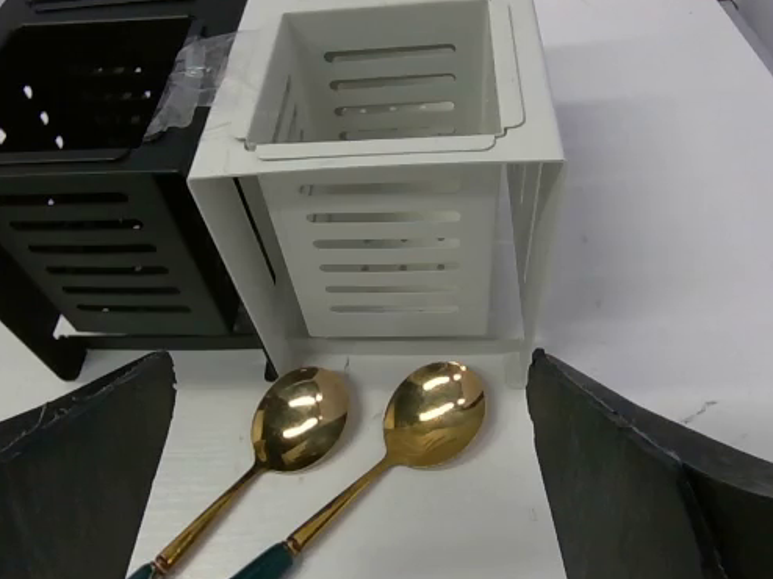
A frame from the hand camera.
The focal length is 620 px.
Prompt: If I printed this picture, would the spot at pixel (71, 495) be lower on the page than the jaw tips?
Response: yes

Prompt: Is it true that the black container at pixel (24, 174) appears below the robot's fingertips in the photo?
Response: no

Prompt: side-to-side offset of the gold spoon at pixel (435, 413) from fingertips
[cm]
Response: 3.1 right

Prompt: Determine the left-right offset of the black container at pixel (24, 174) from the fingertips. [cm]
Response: 10.1 left

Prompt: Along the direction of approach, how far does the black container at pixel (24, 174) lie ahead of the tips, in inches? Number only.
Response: 2.6

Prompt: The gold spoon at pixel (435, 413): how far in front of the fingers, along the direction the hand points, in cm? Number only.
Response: 3.9

